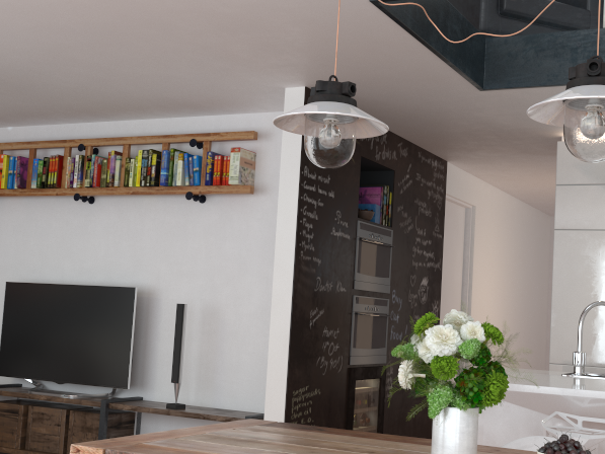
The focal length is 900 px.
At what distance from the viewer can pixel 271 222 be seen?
6058 millimetres

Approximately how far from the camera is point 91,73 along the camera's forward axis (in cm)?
548

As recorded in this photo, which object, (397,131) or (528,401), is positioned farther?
(397,131)

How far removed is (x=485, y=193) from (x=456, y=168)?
2.80 ft

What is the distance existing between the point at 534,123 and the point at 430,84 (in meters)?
1.12

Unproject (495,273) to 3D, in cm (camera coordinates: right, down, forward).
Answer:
(190, 46, 876)

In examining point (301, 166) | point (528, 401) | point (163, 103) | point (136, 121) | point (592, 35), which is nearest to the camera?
point (528, 401)

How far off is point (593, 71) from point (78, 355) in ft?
16.1

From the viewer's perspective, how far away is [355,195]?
19.7 ft

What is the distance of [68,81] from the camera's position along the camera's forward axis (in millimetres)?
5719

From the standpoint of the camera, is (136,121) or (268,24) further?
(136,121)

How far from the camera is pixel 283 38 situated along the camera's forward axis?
4504 mm

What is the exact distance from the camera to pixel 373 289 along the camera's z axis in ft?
20.5

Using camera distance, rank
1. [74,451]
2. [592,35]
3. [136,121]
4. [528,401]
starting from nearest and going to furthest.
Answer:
1. [74,451]
2. [528,401]
3. [592,35]
4. [136,121]

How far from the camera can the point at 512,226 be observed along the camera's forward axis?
927cm

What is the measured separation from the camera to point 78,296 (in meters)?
6.55

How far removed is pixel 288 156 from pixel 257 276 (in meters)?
1.01

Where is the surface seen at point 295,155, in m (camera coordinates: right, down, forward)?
(-0.04, -0.43, 5.39)

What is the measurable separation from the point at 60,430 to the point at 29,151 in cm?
213

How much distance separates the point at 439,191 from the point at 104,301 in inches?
111

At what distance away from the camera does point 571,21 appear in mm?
4809

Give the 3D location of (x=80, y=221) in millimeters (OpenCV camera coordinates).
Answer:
(-1659, -40, 6881)

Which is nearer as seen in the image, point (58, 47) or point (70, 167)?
point (58, 47)
